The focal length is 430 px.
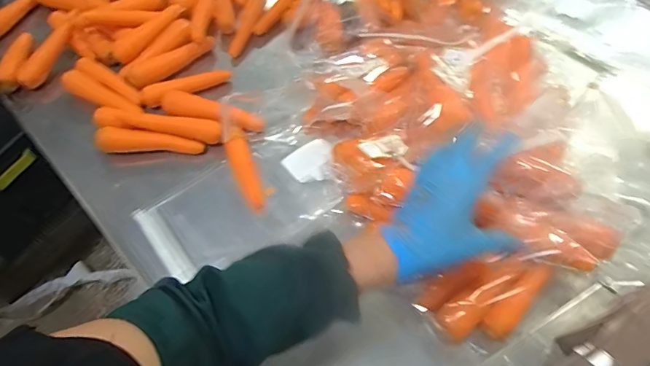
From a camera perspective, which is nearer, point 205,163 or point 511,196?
point 511,196

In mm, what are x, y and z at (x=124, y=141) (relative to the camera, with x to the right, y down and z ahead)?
(-348, -71, 748)

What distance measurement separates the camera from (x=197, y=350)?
0.34 metres

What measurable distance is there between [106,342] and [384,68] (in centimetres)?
61.0

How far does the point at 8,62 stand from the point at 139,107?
29.9 cm

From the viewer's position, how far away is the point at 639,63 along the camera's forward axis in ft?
2.67

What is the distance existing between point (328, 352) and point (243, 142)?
0.35 metres

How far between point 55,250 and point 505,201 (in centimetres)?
147.9

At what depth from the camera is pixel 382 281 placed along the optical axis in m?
0.39

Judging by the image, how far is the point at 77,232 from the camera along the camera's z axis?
148.3 cm

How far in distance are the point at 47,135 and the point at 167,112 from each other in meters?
0.29

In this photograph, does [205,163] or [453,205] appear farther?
[205,163]

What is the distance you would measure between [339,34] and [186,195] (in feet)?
1.34

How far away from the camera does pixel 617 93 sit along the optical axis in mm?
789

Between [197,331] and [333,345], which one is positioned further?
[333,345]

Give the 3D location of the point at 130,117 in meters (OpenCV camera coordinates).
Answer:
(-0.337, -0.114, 0.750)

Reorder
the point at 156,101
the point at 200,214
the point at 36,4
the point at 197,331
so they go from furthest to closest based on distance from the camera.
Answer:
the point at 36,4, the point at 156,101, the point at 200,214, the point at 197,331

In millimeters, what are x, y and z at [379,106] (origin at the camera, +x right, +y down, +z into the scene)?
(90, -126, 716)

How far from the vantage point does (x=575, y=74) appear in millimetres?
816

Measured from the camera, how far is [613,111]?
30.29 inches

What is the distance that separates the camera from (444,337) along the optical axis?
0.57 m

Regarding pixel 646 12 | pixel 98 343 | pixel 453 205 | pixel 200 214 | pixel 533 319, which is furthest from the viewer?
pixel 646 12

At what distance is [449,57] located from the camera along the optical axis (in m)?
0.69
